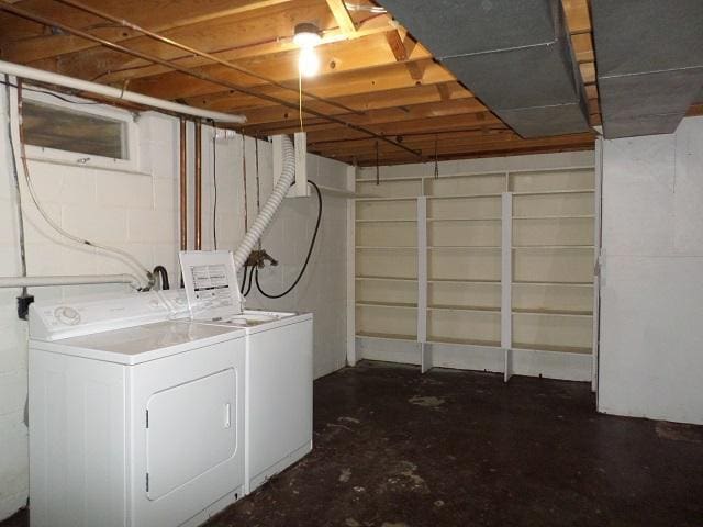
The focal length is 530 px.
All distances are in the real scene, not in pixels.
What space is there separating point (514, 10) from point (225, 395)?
6.48 ft

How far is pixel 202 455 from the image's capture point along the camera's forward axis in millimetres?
2346

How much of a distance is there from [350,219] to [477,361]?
1.91 meters

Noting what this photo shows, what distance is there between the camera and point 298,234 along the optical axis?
4590 mm

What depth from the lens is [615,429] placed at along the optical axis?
3564 millimetres

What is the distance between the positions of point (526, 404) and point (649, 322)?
1092 mm

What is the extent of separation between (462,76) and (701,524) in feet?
7.57

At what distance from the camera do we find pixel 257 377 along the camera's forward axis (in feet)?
8.87

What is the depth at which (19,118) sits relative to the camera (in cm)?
239

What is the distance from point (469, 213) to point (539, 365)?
5.21 feet

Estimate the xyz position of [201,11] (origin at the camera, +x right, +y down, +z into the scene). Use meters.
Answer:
(-0.55, -0.93, 1.93)

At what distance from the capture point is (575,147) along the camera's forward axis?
4605mm

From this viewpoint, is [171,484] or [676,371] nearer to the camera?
[171,484]

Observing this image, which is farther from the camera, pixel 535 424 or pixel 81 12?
pixel 535 424

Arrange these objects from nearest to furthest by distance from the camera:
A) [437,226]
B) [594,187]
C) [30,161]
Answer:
[30,161], [594,187], [437,226]

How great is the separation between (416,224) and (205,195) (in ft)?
8.14

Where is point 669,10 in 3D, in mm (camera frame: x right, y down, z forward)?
(946, -753, 1563)

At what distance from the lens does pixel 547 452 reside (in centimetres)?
320

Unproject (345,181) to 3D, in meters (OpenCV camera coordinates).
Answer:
(-0.06, -0.83, 5.36)

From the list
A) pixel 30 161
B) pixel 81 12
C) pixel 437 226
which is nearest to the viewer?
pixel 81 12

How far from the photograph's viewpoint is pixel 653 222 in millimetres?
3680

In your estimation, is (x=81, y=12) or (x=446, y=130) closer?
(x=81, y=12)

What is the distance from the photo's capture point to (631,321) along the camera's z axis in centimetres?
377
